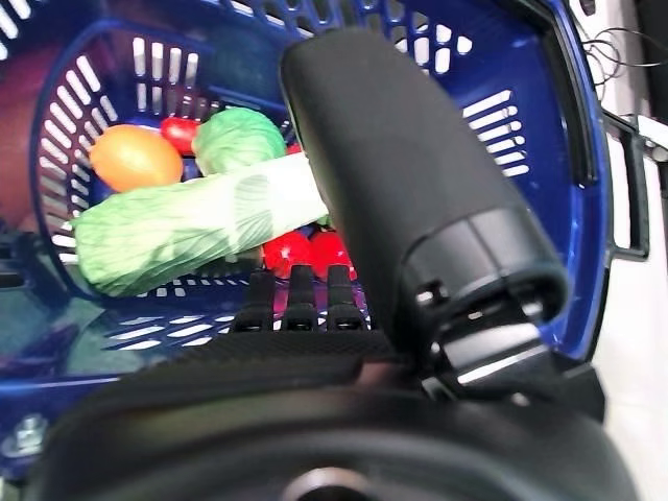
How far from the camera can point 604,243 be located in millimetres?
250

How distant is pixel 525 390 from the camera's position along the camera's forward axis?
52 mm

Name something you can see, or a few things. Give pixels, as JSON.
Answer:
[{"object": "round green vegetable", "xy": [238, 137]}]

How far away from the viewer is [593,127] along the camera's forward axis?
25.6 cm

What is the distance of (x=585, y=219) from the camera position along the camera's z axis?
260 millimetres

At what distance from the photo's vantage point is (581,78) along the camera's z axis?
25.6 centimetres
